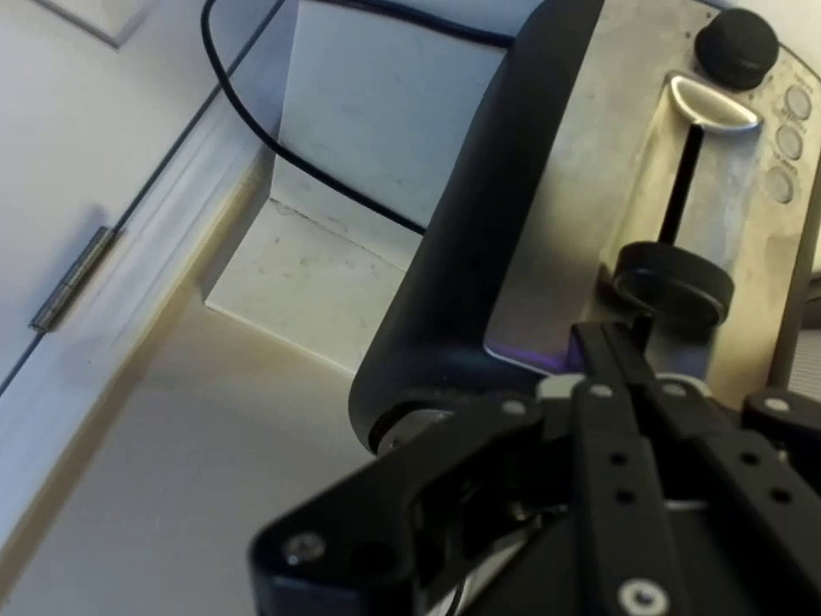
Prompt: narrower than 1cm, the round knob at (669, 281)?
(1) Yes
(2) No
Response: 2

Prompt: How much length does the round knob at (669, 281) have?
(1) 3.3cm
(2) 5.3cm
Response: 1

